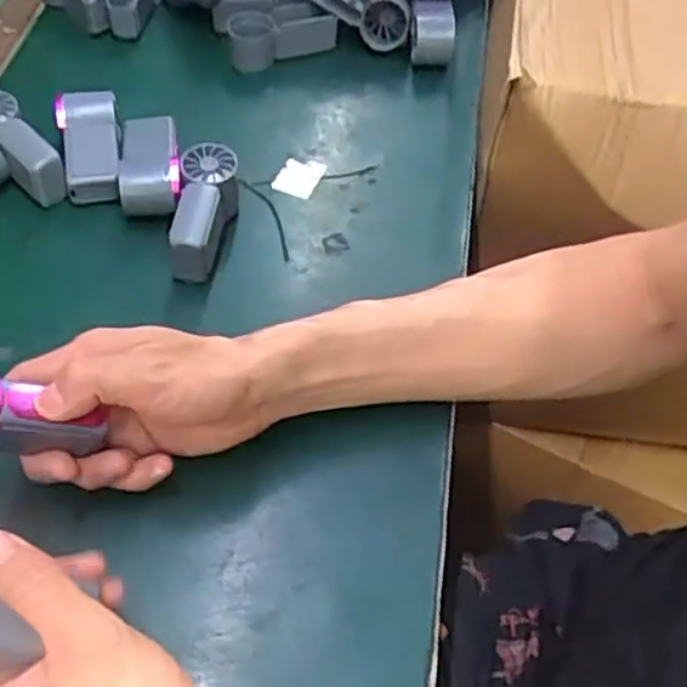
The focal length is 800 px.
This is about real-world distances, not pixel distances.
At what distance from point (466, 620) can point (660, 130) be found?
358mm

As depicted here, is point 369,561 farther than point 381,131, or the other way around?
point 381,131

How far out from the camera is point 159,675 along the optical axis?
0.310 metres

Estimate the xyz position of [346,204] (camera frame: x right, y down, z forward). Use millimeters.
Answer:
(1, -100, 591)

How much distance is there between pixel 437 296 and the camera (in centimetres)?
45.8

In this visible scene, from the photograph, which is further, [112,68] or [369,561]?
[112,68]

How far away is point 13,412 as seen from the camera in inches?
14.78

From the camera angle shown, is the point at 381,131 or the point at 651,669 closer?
the point at 651,669

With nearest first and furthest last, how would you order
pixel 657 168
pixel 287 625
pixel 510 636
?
pixel 287 625 → pixel 510 636 → pixel 657 168

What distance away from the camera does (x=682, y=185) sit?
0.594 metres

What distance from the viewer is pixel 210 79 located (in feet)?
2.235

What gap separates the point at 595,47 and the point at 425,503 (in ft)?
1.181

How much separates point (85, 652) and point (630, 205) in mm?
481

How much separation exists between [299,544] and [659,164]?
14.73 inches

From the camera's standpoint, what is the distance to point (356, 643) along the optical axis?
39.8 centimetres

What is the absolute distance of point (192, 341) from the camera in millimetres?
401

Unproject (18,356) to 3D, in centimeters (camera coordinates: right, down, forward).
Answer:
(-20.7, 0.8, 49.3)

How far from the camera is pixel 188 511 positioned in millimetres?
425

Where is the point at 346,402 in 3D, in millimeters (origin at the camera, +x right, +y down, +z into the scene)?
(1, 34, 458)

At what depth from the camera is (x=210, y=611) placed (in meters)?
0.399

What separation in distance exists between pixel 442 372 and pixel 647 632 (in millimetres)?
179

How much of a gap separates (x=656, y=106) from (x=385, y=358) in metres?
0.285

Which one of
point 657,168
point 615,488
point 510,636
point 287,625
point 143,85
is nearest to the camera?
point 287,625
